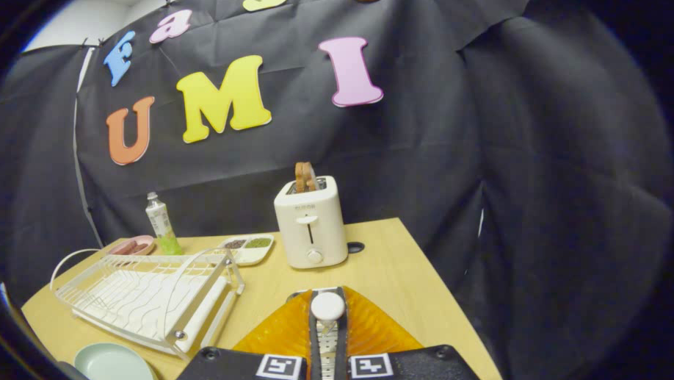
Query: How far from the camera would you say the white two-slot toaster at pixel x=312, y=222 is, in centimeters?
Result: That's 40.7 cm.
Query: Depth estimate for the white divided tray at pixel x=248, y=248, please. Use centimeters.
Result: 55.1 cm, roughly.
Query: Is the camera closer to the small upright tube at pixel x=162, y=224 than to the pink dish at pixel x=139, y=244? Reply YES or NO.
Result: YES.
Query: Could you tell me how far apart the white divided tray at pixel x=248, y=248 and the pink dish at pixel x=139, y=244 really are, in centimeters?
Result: About 47.8 cm apart.
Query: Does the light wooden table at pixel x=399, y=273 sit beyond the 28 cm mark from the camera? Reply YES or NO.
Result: YES.
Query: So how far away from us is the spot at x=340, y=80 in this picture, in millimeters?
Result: It's roughly 694 mm from the lens.
